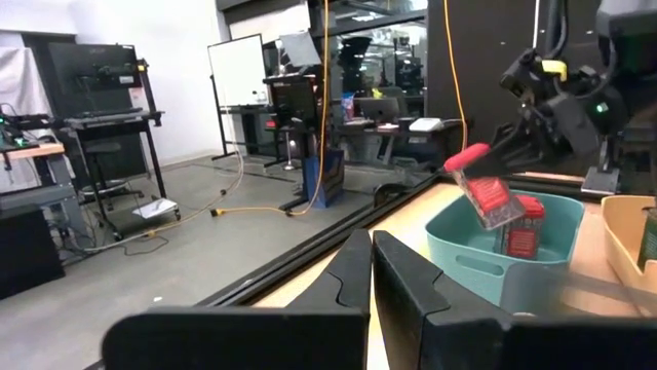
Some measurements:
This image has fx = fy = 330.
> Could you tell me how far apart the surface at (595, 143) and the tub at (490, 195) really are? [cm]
I'd say 10 centimetres.
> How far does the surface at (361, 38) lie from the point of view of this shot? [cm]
Somewhere near 376 centimetres.
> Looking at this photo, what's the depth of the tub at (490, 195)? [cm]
34 centimetres or so.
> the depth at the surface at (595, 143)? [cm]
Looks like 27 centimetres.
